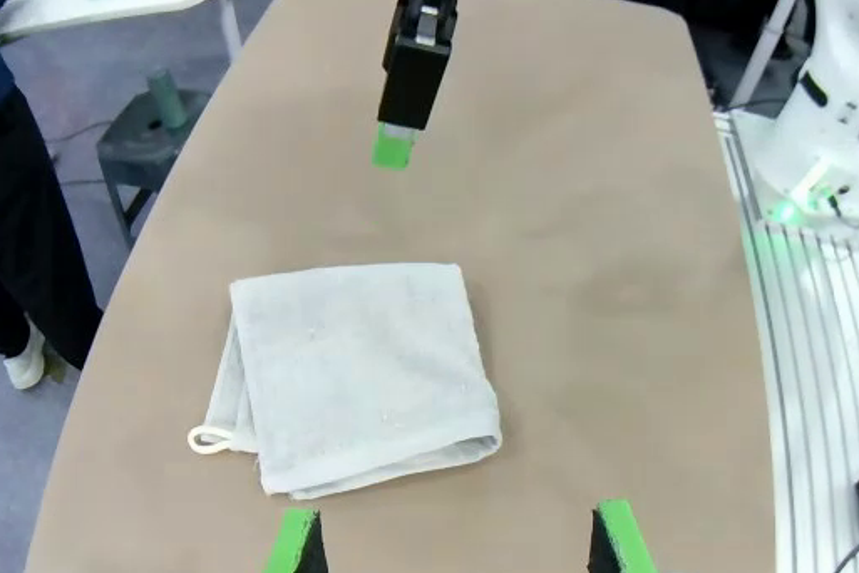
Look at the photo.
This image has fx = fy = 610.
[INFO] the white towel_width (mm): 218
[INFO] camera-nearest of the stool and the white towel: white towel
